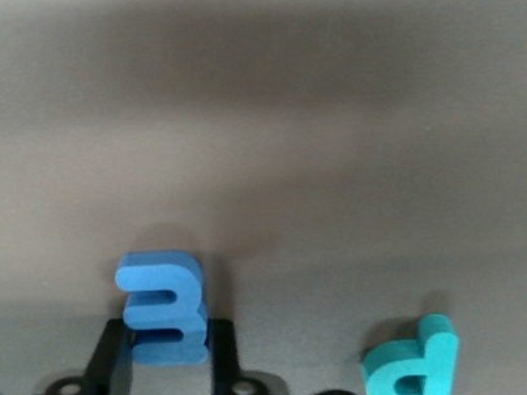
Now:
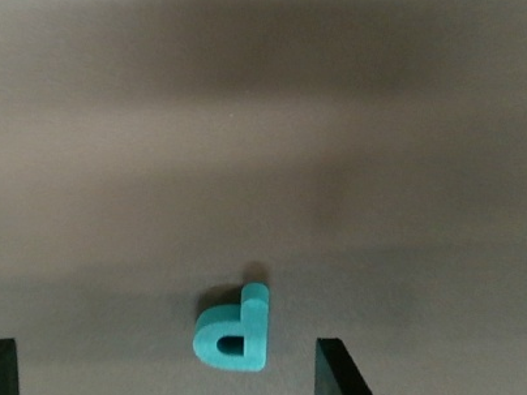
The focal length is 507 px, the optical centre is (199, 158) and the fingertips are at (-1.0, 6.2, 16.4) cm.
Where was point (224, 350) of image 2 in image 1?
[401, 392]
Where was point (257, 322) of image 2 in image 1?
[443, 359]
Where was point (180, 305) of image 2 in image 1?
[345, 342]
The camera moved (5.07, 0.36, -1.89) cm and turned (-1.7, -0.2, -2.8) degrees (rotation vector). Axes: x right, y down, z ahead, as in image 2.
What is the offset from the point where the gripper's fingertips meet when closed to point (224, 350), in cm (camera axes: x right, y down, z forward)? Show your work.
Match in image 1: (401, 392)
Lens distortion: small
Without the rotation = (401, 392) rotated by (1.7, 0.2, 2.8) degrees = (389, 384)
Shift in x = 389 - 224 = 165 px
Pixels from centre = 389 - 199 = 190 px
Depth = (focal length · move right - pixels from centre · move ahead) / shift = (507 · 5.07 - 190 · (-1.89)) / 165 = (2570.49 - (-359.1)) / 165 = 2929.59 / 165 = 17.8 cm
Right of the camera = (x - centre x) · depth / focal length = (224 - 199) · 17.8 / 507 = 0.9 cm
Down from the camera = (y - centre y) · depth / focal length = (350 - 158) · 17.8 / 507 = 6.7 cm
From the fingertips = (right, down, depth) - fingertips = (0.9, 6.7, 17.8) - (-1.0, 6.2, 16.4) = (1.9, 0.5, 1.4) cm
Is that point where the fingertips would close? maybe
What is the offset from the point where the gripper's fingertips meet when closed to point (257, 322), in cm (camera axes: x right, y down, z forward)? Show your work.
Match in image 1: (443, 359)
Lens distortion: small
Without the rotation = (443, 359) rotated by (1.7, 0.2, 2.8) degrees = (433, 354)
Shift in x = 433 - 257 = 176 px
Pixels from centre = 433 - 199 = 234 px
Depth = (focal length · move right - pixels from centre · move ahead) / shift = (507 · 5.07 - 234 · (-1.89)) / 176 = (2570.49 - (-442.26)) / 176 = 3012.75 / 176 = 17.1 cm
Right of the camera = (x - centre x) · depth / focal length = (257 - 199) · 17.1 / 507 = 2.0 cm
Down from the camera = (y - centre y) · depth / focal length = (322 - 158) · 17.1 / 507 = 5.5 cm
From the fingertips = (right, down, depth) - fingertips = (2.0, 5.5, 17.1) - (-1.0, 6.2, 16.4) = (3.0, -0.7, 0.7) cm
Is that point where the fingertips would close? maybe
